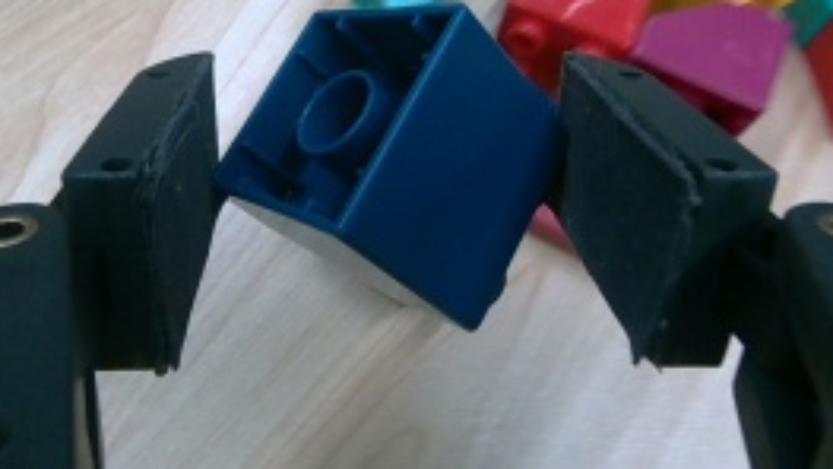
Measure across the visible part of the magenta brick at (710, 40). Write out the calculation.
Physical span: about 2.8 cm
Edges: (672, 13), (775, 87)
Apparent span = sqrt((775 - 672)^2 + (87 - 13)^2) = 127 px
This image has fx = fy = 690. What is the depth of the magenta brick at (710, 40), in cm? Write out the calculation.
Depth = focal length * physical span / apparent span = 690 * 2.8 / 127 = 15.2 cm
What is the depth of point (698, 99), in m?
0.16
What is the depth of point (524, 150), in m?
0.10
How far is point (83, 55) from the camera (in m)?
0.20
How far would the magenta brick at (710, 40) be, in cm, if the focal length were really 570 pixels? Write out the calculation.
Depth = focal length * physical span / apparent span = 570 * 2.8 / 127 = 12.6 cm
